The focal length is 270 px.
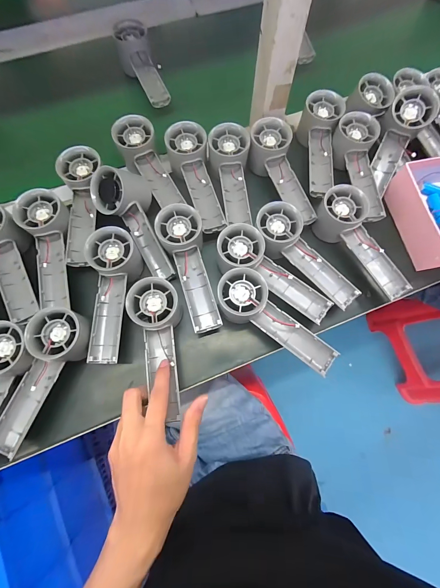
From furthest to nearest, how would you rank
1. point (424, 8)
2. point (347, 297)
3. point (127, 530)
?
point (424, 8) > point (347, 297) > point (127, 530)

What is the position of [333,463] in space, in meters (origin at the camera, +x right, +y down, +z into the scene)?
(0.445, 0.663, 1.052)

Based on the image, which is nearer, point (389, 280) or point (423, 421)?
point (389, 280)

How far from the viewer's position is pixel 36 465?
1.617ft

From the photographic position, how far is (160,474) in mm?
241

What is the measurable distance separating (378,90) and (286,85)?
0.15m

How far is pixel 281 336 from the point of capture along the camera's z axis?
1.079 ft

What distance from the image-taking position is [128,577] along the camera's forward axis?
0.24 m

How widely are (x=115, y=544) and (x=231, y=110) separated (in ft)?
1.91

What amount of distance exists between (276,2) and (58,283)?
0.40 m

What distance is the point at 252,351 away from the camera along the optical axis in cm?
33.9

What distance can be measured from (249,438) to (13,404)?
13.02 inches

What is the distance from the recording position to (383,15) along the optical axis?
0.64m

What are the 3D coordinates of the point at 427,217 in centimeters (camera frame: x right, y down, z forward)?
(26.2, -9.6, 34.0)

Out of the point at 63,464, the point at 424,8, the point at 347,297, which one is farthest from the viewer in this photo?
the point at 424,8

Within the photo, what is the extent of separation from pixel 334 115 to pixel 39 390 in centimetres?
52.6

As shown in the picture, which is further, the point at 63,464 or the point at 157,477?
the point at 63,464

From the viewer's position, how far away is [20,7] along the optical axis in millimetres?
934

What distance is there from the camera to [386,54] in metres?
0.68

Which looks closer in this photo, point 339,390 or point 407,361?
point 407,361

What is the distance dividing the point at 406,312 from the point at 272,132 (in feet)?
2.71

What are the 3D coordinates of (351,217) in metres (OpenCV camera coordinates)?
(0.168, -0.098, 0.344)

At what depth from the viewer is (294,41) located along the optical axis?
0.32m
